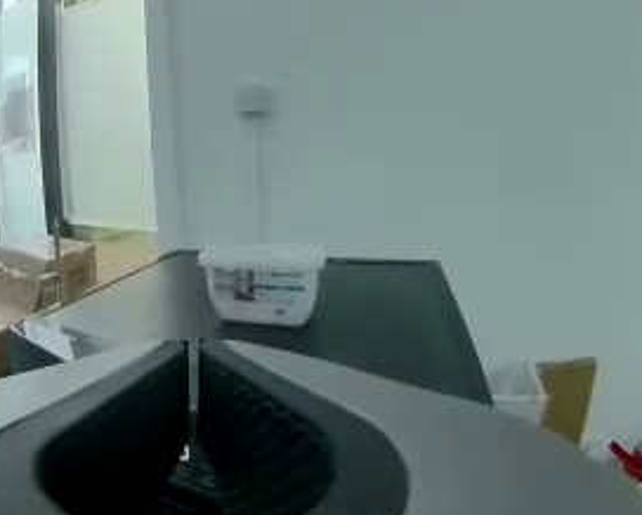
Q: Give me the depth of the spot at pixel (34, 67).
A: Its depth is about 1420 mm.
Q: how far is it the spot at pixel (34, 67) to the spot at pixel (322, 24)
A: Around 1808 mm, point to point.
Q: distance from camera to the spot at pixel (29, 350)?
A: Looks like 383 mm.
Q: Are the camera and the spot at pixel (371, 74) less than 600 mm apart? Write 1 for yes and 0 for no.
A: 0
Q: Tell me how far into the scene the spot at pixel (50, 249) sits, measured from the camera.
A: Depth: 1273 mm.
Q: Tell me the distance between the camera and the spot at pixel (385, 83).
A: 925 mm, roughly.
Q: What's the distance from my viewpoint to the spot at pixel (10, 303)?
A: Depth: 1180 mm.
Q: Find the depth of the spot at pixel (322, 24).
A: About 895 mm.
